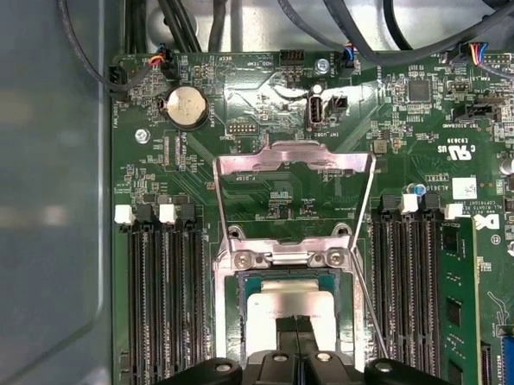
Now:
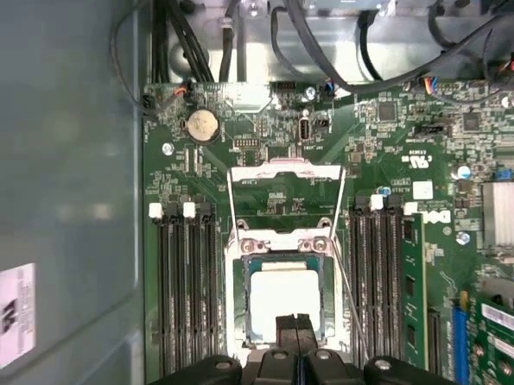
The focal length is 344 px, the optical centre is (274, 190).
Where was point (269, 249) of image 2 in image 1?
[270, 264]
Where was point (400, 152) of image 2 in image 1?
[436, 140]
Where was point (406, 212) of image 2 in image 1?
[448, 216]
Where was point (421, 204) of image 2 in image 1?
[464, 205]
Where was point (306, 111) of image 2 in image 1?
[318, 88]
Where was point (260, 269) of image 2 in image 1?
[259, 289]
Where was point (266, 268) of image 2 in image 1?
[267, 287]
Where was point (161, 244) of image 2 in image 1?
[132, 257]
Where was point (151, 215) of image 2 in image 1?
[118, 220]
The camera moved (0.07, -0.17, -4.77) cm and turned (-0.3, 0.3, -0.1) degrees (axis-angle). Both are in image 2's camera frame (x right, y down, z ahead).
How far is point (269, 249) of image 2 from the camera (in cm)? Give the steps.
Same point in image 1: (270, 264)
Lens distortion: small
Corrected for the turn = (270, 264) rotated by (0.3, -0.3, 0.1) degrees = (268, 262)
Disparity in y = 262 − 249 = 13 px
Pixels from centre = 262 − 190 = 72 px
Depth = (focal length × move down − pixels from centre × move ahead) ÷ disparity = (344 × (-0.17) − 72 × (-4.77)) ÷ 13 = (-58.48 − (-343.44)) ÷ 13 = 284.96 ÷ 13 = 21.9 cm
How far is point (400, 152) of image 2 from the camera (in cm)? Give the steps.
Same point in image 1: (436, 140)
Lens distortion: small
Corrected for the turn = (436, 140) rotated by (0.3, -0.3, 0.1) degrees = (434, 139)
Disparity in x = 434 − 400 = 34 px
Pixels from centre = 434 − 274 = 160 px
Depth = (focal length × move right − pixels from centre × move ahead) ÷ disparity = (344 × 0.07 − 160 × (-4.77)) ÷ 34 = (24.08 − (-763.2)) ÷ 34 = 787.28 ÷ 34 = 23.2 cm
